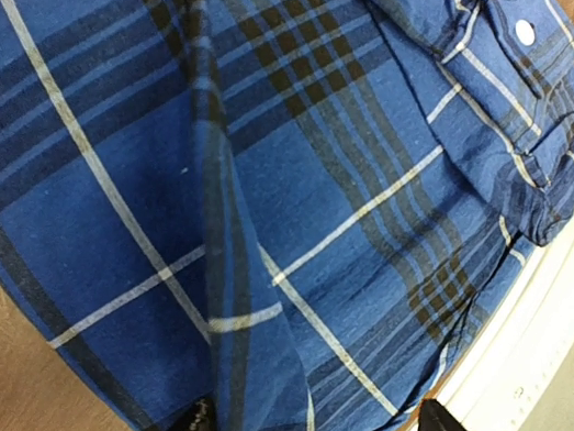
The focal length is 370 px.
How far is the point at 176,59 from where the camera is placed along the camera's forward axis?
0.340ft

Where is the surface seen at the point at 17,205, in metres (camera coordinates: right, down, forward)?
(-0.082, -0.004, 0.091)

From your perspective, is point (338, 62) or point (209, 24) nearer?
point (209, 24)

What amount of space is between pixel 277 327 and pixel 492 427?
0.20 metres

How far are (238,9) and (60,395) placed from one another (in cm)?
14.9

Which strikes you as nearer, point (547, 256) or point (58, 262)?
point (58, 262)

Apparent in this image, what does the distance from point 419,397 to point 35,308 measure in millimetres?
165

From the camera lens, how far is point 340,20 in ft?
0.40

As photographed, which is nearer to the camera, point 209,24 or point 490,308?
point 209,24

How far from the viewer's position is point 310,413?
12.2cm

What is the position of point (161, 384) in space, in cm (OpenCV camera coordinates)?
(-4.4, 5.7, 11.4)

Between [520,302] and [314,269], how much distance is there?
0.492ft

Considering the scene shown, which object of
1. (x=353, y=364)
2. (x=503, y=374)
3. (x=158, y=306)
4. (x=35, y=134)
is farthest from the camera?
(x=503, y=374)

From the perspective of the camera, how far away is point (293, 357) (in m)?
0.12

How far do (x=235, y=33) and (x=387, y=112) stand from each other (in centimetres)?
6.4

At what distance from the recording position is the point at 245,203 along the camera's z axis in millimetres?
114

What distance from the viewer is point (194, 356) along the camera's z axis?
4.61 inches

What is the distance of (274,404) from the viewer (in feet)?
0.38

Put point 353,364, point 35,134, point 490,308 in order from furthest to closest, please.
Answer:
point 490,308 → point 353,364 → point 35,134

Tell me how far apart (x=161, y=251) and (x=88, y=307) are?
0.03m

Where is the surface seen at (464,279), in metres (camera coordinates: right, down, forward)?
(0.085, 0.031, 0.161)

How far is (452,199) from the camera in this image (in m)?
0.15

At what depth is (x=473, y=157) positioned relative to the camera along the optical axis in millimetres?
144
